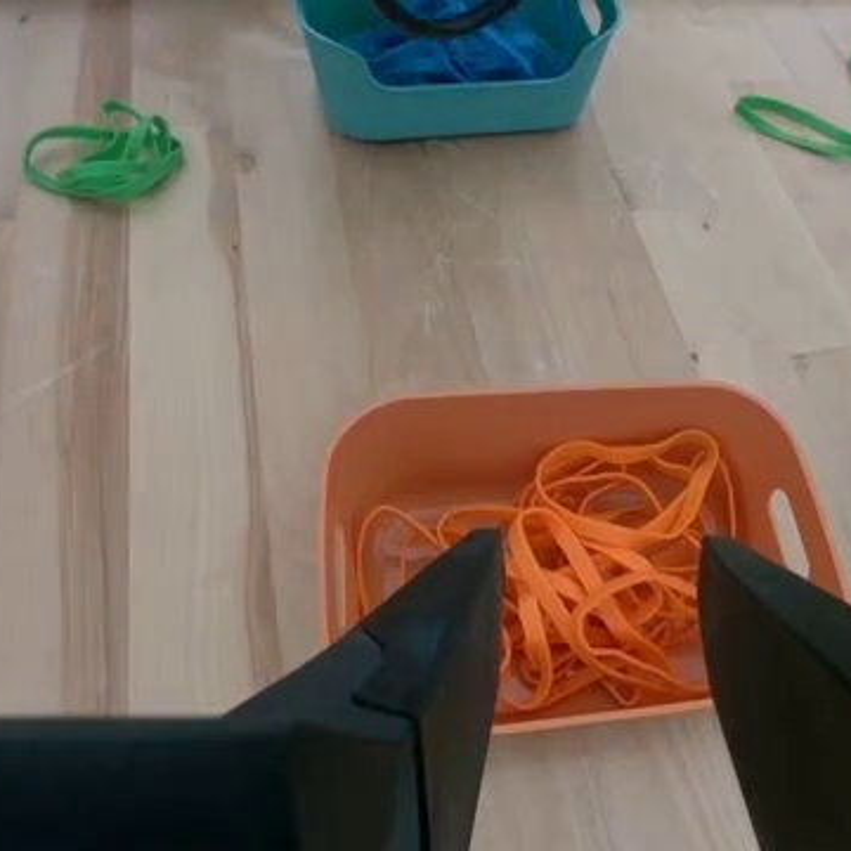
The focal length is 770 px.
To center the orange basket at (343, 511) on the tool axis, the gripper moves 7 cm to the left and 5 cm down.
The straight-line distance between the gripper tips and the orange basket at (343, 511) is 15 cm.
